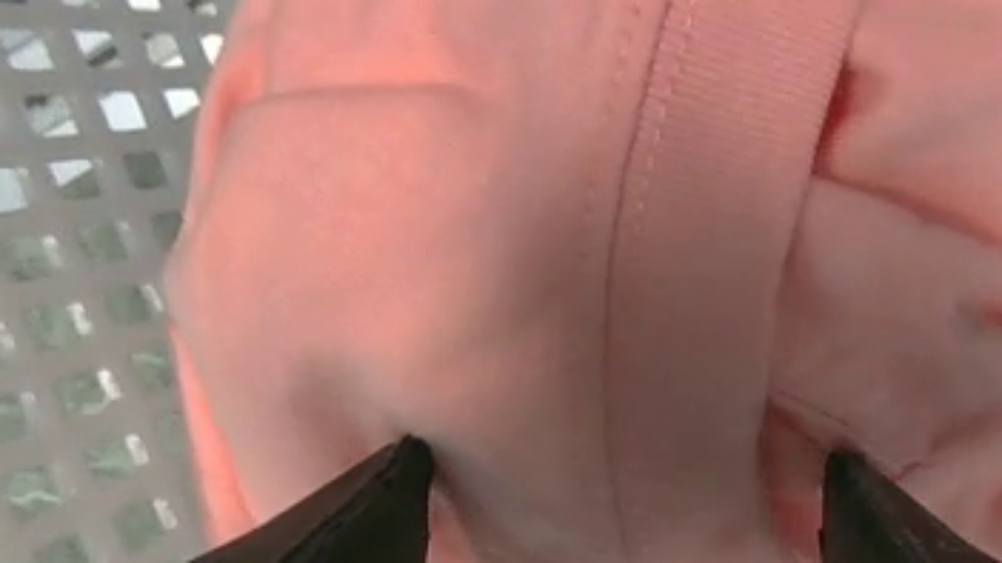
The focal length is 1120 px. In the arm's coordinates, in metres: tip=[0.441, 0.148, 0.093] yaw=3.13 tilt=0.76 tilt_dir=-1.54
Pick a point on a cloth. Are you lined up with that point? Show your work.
Cloth: pixel (775, 55)
Going straight down, the gripper lands at: (622, 474)
Gap right in the picture ~ 0.018 m
Gap up in the picture ~ 0.051 m
Picture right, in the arm's axes = (cos(yaw), sin(yaw)) = (cos(3.13), sin(3.13)) = (-1.000, 0.012)
Picture up, in the arm's axes = (-sin(yaw), cos(yaw)) = (-0.012, -1.000)
Move = gap right * picture right + gap up * picture up = 0.018 * (-1.000, 0.012) + 0.051 * (-0.012, -1.000) = (-0.019, -0.051) m
Goal = tip + move = (0.441, 0.148) + (-0.019, -0.051) = (0.422, 0.097) m
Length of the move = sqrt((-0.019)**2 + (-0.051)**2) = 0.054 m
Lined up (within 0.02 m)? 0.054 >= 0.02, so no
